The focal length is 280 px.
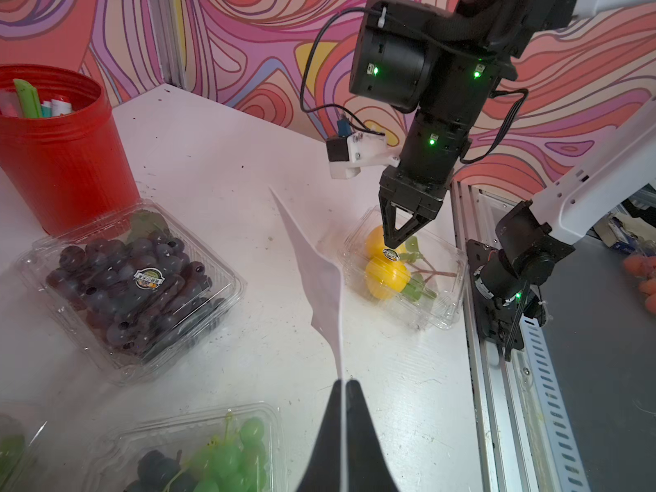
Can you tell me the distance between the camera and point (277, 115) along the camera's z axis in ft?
2.293

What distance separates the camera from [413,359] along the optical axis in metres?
0.359

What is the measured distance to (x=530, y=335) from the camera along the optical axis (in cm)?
42.0

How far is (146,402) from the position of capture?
277 millimetres

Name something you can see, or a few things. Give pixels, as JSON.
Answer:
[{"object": "sheet", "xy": [320, 264]}]

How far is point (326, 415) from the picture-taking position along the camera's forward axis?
0.257ft

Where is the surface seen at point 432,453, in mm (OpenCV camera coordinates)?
(114, 211, 297)

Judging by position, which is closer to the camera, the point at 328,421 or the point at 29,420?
the point at 328,421

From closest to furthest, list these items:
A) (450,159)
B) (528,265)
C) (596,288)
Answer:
(450,159), (528,265), (596,288)

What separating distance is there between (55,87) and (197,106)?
12.65 inches

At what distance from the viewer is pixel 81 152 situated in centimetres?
29.8

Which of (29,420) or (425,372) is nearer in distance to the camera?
(29,420)

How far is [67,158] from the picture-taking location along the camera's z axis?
0.295 meters

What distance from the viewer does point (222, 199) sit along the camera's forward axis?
0.464m

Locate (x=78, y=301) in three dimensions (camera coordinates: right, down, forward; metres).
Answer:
(-0.220, 0.046, 0.259)

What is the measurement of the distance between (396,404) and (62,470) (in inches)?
12.04

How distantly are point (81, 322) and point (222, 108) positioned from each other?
20.88 inches

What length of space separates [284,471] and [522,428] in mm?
291
